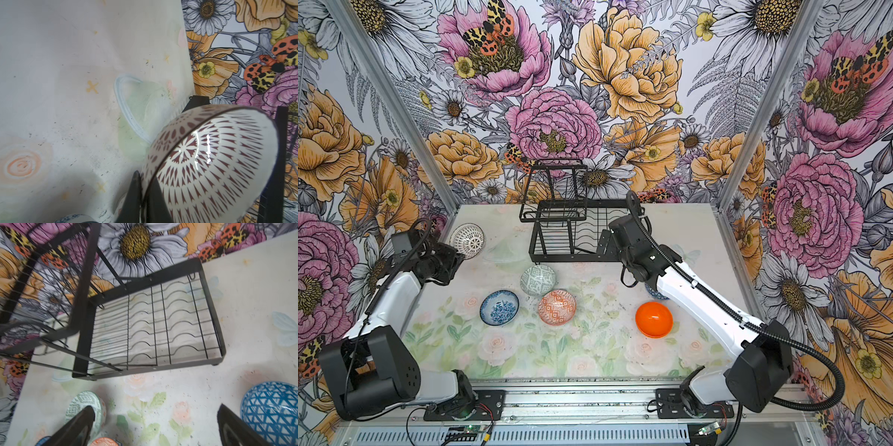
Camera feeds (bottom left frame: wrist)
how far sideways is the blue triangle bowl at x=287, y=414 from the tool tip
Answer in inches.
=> 9.6 to the right
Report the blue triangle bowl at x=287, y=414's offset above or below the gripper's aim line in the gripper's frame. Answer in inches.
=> 4.9 down
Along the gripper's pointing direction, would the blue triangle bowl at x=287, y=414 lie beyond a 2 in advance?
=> yes
